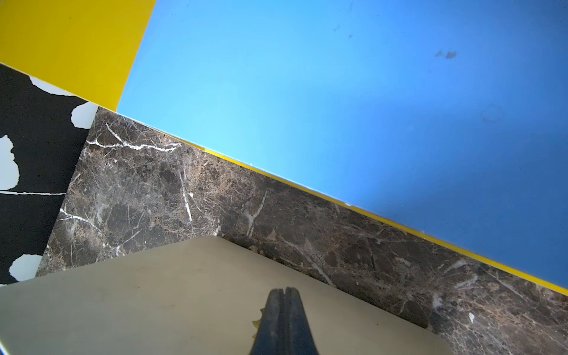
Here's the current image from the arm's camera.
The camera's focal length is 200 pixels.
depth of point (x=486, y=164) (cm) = 10.3
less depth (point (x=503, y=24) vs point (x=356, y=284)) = point (x=503, y=24)
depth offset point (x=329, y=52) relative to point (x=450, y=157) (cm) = 3.2
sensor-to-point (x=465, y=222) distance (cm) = 10.3
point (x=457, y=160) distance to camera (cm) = 10.8
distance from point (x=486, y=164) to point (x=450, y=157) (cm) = 1.6
